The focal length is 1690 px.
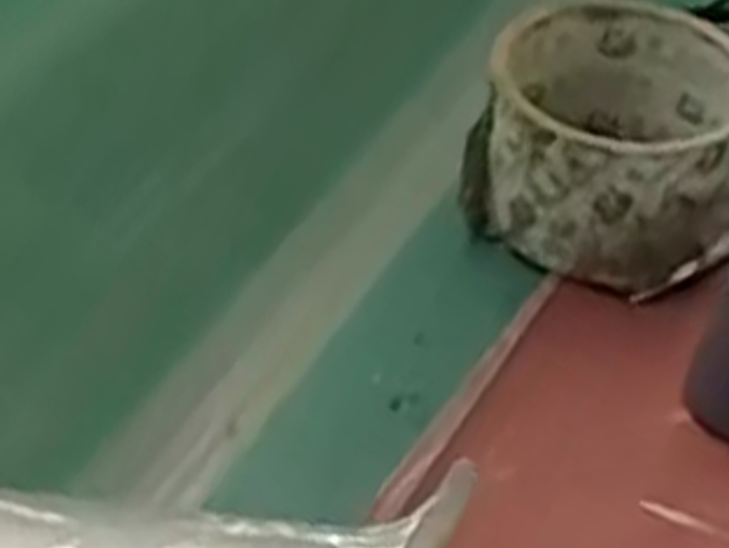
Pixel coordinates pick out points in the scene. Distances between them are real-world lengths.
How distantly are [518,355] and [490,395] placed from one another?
0.066 ft

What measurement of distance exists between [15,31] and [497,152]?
0.21 metres

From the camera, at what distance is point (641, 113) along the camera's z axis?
58.1cm

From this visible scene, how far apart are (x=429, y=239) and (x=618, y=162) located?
0.07m

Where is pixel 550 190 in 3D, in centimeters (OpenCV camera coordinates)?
(5.6, -2.5, 50.9)

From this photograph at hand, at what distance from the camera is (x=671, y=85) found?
0.56 m

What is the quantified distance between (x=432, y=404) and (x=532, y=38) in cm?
13.7

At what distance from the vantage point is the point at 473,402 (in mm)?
476

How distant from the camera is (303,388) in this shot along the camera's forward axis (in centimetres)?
47.4

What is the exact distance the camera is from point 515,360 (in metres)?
0.49

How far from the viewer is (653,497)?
1.472 feet

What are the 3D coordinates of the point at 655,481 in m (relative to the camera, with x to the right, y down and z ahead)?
(0.079, 0.056, 0.452)

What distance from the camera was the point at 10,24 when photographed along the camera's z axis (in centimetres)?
64.9

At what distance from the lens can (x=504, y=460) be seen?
459 millimetres

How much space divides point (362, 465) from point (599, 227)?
0.355 ft

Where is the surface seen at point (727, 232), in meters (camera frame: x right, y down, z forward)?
(0.116, -0.014, 0.534)

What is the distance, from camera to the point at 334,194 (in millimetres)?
635
